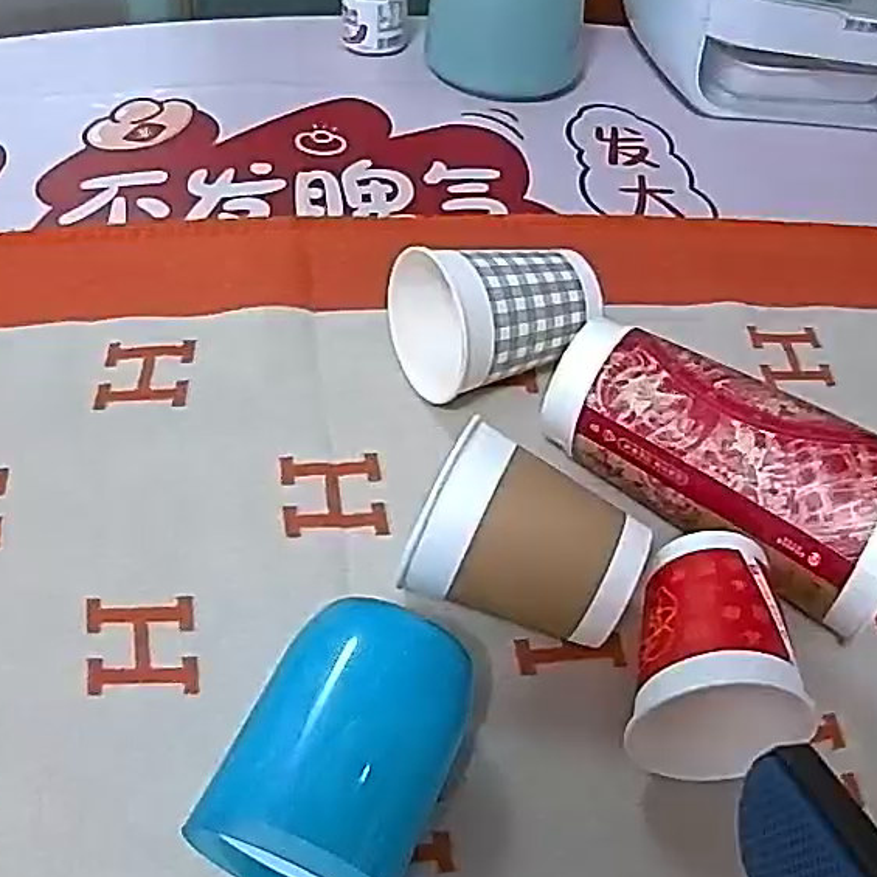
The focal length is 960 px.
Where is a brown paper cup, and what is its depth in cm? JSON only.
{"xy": [513, 542], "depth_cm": 35.8}
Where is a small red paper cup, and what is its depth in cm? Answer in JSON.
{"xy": [721, 682], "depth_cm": 30.8}
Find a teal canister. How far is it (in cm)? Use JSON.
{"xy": [505, 24], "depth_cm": 60.3}
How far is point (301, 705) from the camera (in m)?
0.317
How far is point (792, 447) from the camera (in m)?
0.360
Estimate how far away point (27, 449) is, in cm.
45.4
